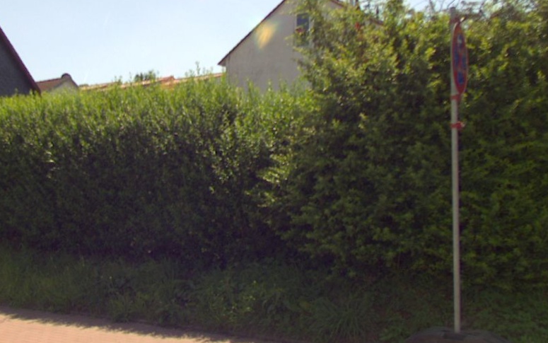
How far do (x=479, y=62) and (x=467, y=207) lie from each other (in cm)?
144

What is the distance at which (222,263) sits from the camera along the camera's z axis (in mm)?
8826

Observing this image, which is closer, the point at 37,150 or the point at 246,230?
the point at 246,230

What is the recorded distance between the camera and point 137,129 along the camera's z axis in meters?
9.49

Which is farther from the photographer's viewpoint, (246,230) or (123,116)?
(123,116)

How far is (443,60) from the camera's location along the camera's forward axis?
7.46 meters

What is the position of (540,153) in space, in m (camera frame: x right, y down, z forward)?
(2.45, -0.16, 7.29)

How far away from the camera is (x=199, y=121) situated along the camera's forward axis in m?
9.08

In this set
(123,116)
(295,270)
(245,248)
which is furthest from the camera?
(123,116)

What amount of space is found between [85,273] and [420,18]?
17.3 ft

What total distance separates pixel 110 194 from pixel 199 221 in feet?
5.24

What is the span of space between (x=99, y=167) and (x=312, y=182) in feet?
11.0

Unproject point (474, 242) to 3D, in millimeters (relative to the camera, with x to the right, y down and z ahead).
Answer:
(1757, 626, 6817)

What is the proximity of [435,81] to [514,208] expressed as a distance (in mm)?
1380

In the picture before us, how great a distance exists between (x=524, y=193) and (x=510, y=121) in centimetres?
71

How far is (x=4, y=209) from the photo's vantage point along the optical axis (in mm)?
10800

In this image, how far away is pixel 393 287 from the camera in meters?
7.52

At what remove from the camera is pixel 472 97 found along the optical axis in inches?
288

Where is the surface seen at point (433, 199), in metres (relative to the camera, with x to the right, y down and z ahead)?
(1.48, 0.27, 7.19)

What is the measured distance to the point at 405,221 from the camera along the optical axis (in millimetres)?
7612

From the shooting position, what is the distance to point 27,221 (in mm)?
10591

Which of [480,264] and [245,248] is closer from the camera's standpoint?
[480,264]

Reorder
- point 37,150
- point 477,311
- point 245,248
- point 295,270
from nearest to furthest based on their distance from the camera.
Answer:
1. point 477,311
2. point 295,270
3. point 245,248
4. point 37,150
